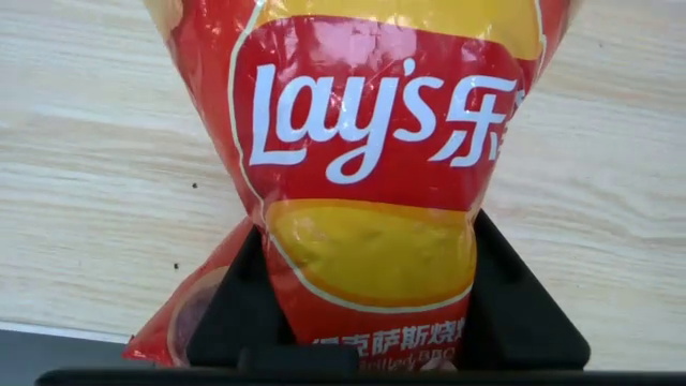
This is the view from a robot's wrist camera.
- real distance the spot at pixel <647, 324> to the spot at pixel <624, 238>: 5.4 cm
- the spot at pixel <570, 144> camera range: 23.7 cm
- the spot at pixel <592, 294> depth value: 22.4 cm
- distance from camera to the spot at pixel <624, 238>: 23.1 cm
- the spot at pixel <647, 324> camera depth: 22.3 cm
